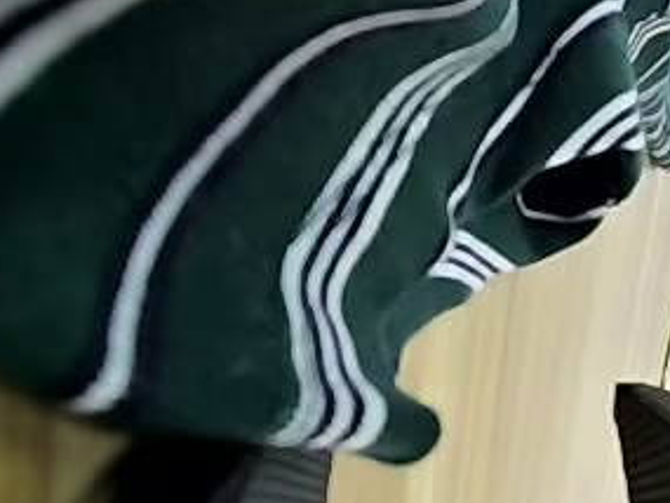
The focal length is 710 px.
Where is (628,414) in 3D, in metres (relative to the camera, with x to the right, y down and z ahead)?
(0.038, 0.021, 0.088)

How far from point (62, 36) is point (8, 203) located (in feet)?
0.041

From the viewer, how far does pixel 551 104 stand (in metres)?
0.122

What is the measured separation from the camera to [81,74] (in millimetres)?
55

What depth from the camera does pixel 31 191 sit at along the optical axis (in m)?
0.057

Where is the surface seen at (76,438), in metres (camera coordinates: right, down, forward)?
(-0.024, 0.017, 0.066)

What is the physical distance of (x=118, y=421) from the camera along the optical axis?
0.067 m

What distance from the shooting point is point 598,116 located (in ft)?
0.417

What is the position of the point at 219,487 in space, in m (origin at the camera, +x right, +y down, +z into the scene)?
(-0.011, 0.023, 0.068)

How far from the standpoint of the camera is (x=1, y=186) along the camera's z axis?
54 millimetres

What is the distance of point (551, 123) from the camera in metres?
0.122

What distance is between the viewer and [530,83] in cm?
11.8

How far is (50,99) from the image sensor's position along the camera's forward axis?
0.175 feet
